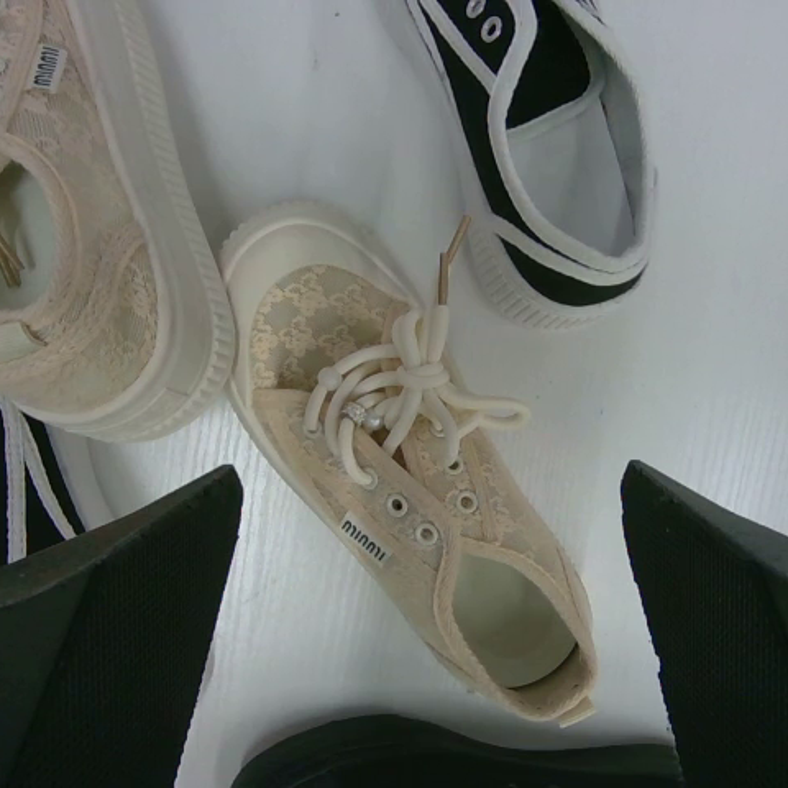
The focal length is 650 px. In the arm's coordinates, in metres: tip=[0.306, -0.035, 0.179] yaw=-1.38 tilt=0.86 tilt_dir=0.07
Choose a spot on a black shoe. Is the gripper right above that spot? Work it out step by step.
Black shoe: pixel (384, 751)
Where the gripper would land: (393, 439)
Gap right in the picture ≈ -0.002 m
Gap up in the picture ≈ -0.152 m
Picture right, in the arm's axes = (cos(yaw), sin(yaw)) = (cos(-1.38), sin(-1.38)) = (0.190, -0.982)
Picture up, in the arm's axes = (-sin(yaw), cos(yaw)) = (0.982, 0.190)
Move = gap right × picture right + gap up × picture up = -0.002 × (0.190, -0.982) + (-0.152) × (0.982, 0.190) = (-0.150, -0.027) m
Goal = tip + move = (0.306, -0.035) + (-0.150, -0.027) = (0.156, -0.062) m
Length of the move = √((-0.150)² + (-0.027)²) = 0.152 m
Lined up (within 0.02 m)? 0.152 ≥ 0.02, so no
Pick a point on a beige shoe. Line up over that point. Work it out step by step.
Beige shoe: pixel (342, 370)
Where the gripper would land: (393, 439)
Gap right in the picture ≈ -0.019 m
Gap up in the picture ≈ 0.026 m
Picture right, in the arm's axes = (cos(yaw), sin(yaw)) = (cos(-1.38), sin(-1.38)) = (0.190, -0.982)
Picture up, in the arm's axes = (-sin(yaw), cos(yaw)) = (0.982, 0.190)
Move = gap right × picture right + gap up × picture up = -0.019 × (0.190, -0.982) + 0.026 × (0.982, 0.190) = (0.022, 0.024) m
Goal = tip + move = (0.306, -0.035) + (0.022, 0.024) = (0.328, -0.011) m
Length of the move = √(0.022² + 0.024²) = 0.033 m
Lined up before moving (within 0.02 m)? 0.033 ≥ 0.02, so no
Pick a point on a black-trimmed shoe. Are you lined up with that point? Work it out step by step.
Black-trimmed shoe: pixel (557, 168)
Where the gripper would land: (393, 439)
Gap right in the picture ≈ 0.080 m
Gap up in the picture ≈ 0.119 m
Picture right, in the arm's axes = (cos(yaw), sin(yaw)) = (cos(-1.38), sin(-1.38)) = (0.190, -0.982)
Picture up, in the arm's axes = (-sin(yaw), cos(yaw)) = (0.982, 0.190)
Move = gap right × picture right + gap up × picture up = 0.080 × (0.190, -0.982) + 0.119 × (0.982, 0.190) = (0.132, -0.056) m
Goal = tip + move = (0.306, -0.035) + (0.132, -0.056) = (0.438, -0.091) m
Length of the move = √(0.132² + (-0.056)²) = 0.143 m
Lined up (within 0.02 m)? 0.143 ≥ 0.02, so no
